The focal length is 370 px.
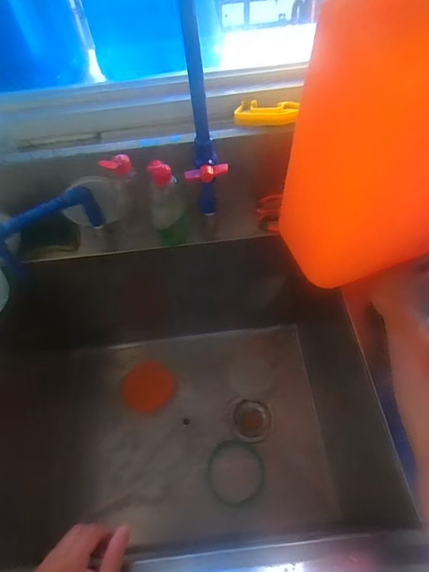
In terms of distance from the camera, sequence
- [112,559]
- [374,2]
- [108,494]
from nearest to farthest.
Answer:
[374,2] < [112,559] < [108,494]

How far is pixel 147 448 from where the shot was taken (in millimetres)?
868

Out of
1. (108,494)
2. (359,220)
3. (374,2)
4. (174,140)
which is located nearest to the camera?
(374,2)

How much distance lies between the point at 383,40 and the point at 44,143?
0.577m

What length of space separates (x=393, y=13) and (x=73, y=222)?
1.866ft

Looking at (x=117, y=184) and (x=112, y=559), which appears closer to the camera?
(x=112, y=559)

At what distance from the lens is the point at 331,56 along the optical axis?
372mm

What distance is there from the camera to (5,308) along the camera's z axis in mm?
643

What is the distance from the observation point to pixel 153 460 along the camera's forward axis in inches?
33.87

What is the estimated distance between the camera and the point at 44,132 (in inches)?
26.31

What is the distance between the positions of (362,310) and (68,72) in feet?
2.384

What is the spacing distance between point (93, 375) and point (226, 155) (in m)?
0.667

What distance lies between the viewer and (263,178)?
2.369 feet

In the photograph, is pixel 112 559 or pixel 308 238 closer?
pixel 112 559

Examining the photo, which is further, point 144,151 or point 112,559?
point 144,151

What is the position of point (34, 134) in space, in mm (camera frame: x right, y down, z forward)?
(-321, -270, 661)

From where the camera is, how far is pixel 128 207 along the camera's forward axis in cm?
65.1

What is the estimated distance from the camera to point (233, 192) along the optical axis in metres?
0.746

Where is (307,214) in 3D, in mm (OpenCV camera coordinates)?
(139, -107, 552)

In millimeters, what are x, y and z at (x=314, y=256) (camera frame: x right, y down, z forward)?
(157, -45, 578)

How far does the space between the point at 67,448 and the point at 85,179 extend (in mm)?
658

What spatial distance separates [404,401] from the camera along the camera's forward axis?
547mm
